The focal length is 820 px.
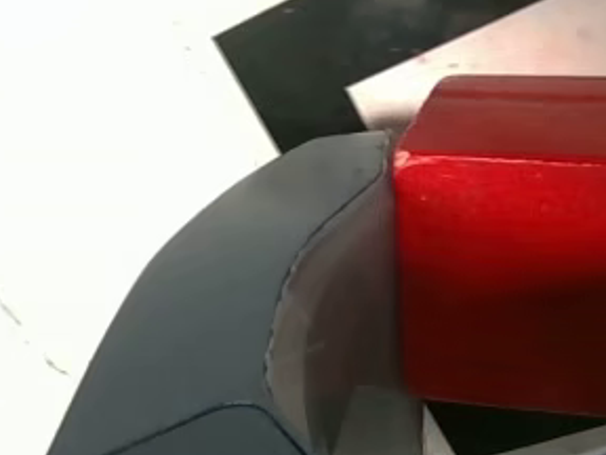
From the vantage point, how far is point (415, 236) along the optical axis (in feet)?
0.369

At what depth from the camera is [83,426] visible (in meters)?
0.079

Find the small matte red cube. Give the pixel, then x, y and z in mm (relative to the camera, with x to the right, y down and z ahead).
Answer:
(554,241), at (34, 2, 106)

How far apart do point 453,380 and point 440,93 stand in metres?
0.046

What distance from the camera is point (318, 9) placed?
142 millimetres

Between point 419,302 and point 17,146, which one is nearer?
point 419,302

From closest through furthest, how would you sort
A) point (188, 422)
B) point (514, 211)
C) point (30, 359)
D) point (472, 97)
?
point (188, 422) < point (514, 211) < point (472, 97) < point (30, 359)

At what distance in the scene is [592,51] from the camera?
0.438 ft

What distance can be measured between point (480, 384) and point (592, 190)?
0.112 ft

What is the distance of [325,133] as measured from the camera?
15.3 centimetres

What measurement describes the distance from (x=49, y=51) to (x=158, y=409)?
10.1 cm

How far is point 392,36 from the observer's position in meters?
0.141

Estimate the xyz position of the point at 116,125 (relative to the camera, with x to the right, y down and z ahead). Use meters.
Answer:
(-0.035, -0.020, 0.164)

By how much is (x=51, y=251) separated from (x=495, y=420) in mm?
100

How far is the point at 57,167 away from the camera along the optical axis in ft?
0.562

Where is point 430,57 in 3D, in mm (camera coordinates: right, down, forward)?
(22, -29, 141)

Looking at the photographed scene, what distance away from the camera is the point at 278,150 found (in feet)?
0.517

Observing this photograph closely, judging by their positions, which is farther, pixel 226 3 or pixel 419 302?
pixel 226 3
